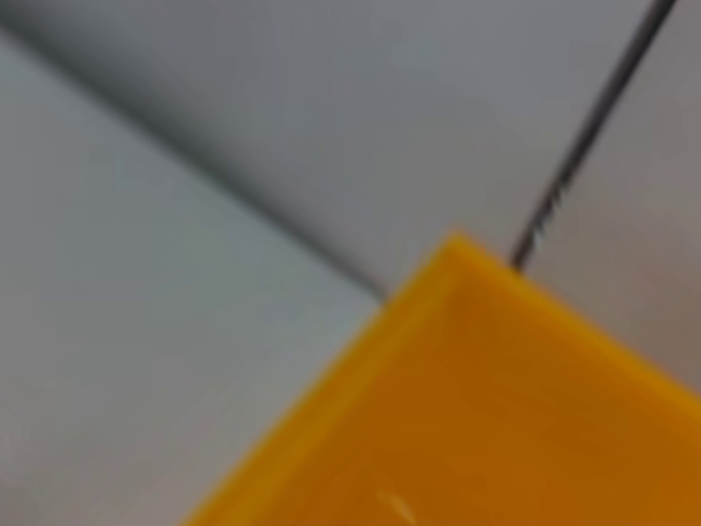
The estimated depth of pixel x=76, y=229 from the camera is 44.5 centimeters.
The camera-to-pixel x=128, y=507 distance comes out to 36.9 centimeters.
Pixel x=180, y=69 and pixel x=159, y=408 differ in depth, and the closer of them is pixel x=159, y=408.
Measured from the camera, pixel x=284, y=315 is 44.9 centimeters away.
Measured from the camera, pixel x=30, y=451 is 37.2 centimeters away.
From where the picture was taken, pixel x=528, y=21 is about 38.8 centimeters away.
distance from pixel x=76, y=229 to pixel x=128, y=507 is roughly 13.0 centimeters
